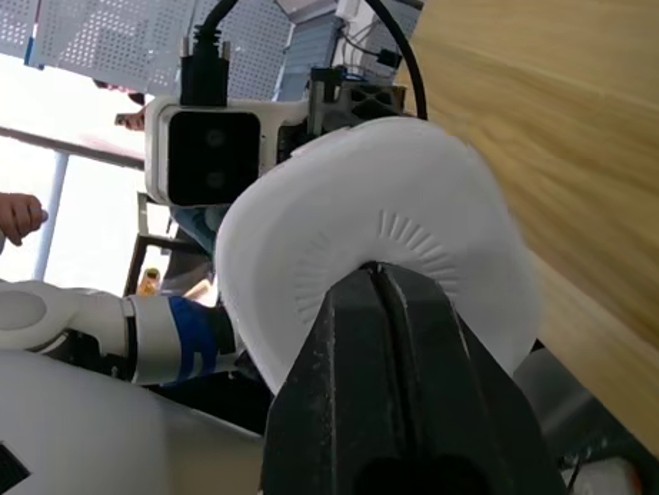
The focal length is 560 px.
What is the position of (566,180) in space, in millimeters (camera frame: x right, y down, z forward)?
(195, -54, 454)

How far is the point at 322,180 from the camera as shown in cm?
10.4

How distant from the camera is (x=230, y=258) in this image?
0.108 metres

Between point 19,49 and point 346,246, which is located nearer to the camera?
point 346,246

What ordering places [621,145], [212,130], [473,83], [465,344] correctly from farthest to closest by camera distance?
[473,83], [621,145], [212,130], [465,344]

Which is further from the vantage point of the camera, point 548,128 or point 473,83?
point 473,83

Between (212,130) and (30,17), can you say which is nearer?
(212,130)

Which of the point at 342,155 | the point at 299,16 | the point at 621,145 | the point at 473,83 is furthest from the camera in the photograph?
the point at 299,16

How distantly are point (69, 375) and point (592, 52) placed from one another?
45.4 cm

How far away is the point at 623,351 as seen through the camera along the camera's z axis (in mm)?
379

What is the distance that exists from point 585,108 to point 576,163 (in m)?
0.047

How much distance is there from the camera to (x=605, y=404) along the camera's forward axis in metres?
0.385

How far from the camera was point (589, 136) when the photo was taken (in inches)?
17.37

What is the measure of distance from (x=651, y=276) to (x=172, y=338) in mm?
328

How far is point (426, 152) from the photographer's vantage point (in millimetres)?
105

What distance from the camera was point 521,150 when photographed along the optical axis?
1.676ft

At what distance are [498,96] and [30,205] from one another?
0.696m

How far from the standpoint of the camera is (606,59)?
439mm

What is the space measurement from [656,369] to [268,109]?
29.6 centimetres

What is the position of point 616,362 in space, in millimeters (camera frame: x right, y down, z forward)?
(197, 79, 382)

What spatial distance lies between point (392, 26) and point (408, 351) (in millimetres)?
242

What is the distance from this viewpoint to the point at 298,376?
0.072 m

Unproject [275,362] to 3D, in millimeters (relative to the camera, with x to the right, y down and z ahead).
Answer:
(-11, 23, 112)
